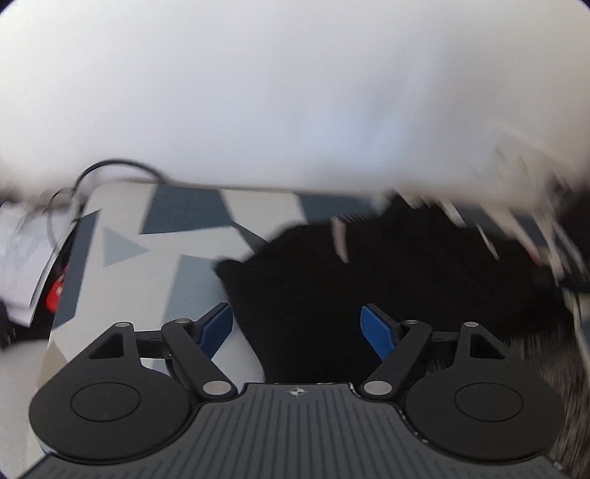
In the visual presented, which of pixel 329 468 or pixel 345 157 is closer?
pixel 329 468

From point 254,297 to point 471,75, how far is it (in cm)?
40.0

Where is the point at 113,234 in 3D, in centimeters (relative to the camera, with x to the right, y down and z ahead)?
(-20.8, -1.0, 26.1)

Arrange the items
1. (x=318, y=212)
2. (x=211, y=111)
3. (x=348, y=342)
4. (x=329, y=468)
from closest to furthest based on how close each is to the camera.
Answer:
1. (x=329, y=468)
2. (x=348, y=342)
3. (x=211, y=111)
4. (x=318, y=212)

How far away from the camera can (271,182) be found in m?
0.361

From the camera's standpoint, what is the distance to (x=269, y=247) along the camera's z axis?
259mm

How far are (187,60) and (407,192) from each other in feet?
1.185

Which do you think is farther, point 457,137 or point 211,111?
point 457,137

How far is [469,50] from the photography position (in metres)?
0.246

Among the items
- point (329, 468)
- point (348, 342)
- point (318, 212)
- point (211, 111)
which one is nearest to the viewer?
point (329, 468)

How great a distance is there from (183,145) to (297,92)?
0.151 metres

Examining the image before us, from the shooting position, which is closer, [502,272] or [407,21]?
[407,21]

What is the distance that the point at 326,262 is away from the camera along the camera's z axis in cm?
25.2

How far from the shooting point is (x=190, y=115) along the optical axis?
10.85 inches

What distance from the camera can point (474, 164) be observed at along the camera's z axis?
0.391m

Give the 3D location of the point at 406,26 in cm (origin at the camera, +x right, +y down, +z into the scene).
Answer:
(12.8, -25.4, 22.7)

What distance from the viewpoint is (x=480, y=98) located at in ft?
0.990

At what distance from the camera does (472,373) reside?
0.058 meters

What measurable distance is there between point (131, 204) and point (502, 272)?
474 mm

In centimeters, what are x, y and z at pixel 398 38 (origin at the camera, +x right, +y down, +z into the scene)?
(11.8, -24.1, 23.9)

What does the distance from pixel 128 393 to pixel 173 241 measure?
24.3 centimetres

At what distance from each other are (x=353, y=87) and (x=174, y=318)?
0.312 meters

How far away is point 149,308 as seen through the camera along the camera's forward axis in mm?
218
